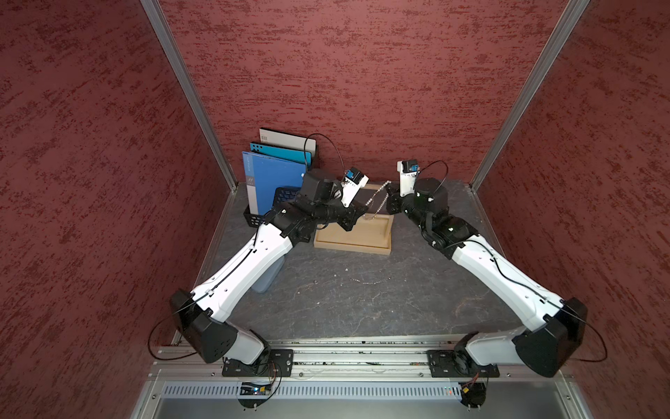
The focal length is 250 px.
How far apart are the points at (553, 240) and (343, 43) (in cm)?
91.3
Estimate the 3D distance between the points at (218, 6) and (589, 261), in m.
1.259
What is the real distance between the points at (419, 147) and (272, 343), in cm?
94.5
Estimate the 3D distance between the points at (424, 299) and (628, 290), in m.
0.501
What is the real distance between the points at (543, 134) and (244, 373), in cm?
121.5
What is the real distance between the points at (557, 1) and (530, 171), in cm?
50.1
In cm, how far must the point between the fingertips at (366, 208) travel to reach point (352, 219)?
10.9
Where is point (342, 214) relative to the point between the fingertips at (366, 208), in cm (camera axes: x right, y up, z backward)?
-6.8, -1.4, 9.0
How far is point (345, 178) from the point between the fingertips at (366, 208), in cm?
13.6
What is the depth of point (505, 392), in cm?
73.3
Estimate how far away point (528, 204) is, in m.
0.912
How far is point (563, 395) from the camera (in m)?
0.716
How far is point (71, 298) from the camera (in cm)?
52.3
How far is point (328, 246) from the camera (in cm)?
101.5
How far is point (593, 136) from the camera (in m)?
0.684
